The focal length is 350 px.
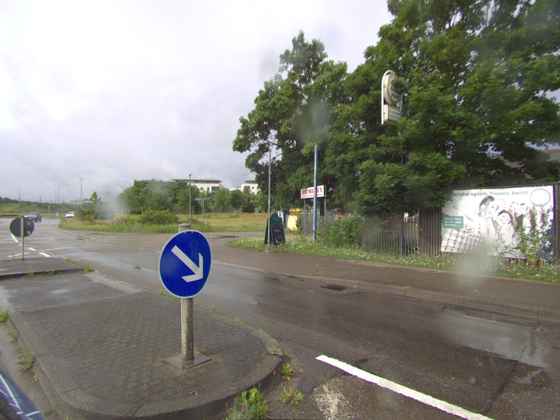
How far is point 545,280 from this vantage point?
6.62m

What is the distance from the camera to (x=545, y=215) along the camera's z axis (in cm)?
780

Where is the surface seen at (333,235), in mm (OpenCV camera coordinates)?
(1920, 900, 12615)

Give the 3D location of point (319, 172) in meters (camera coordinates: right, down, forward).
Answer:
(1.89, -1.77, 16.73)

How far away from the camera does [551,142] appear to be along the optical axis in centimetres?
922

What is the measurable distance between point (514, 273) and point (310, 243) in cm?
737

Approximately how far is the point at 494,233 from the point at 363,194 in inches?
143

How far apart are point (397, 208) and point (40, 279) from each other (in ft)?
30.0

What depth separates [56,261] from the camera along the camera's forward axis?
10.2 metres

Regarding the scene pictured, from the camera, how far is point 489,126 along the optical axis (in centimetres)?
867

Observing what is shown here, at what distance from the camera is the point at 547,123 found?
10.2 m

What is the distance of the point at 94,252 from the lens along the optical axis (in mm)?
14095

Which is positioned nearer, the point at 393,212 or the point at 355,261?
the point at 355,261

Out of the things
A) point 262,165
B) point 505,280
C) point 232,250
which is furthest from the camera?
point 262,165

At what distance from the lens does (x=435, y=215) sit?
32.4ft

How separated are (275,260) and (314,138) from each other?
664 centimetres

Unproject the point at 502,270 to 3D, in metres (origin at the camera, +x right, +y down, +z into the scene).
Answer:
(4.84, 1.27, 7.57)

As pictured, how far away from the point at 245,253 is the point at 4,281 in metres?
6.73

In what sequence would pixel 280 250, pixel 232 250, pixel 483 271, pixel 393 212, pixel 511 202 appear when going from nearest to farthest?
1. pixel 483 271
2. pixel 511 202
3. pixel 393 212
4. pixel 280 250
5. pixel 232 250

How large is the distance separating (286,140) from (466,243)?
1139 centimetres

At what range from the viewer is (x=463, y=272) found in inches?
301

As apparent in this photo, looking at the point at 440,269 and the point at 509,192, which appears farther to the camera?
the point at 509,192

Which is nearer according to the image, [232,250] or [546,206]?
[546,206]
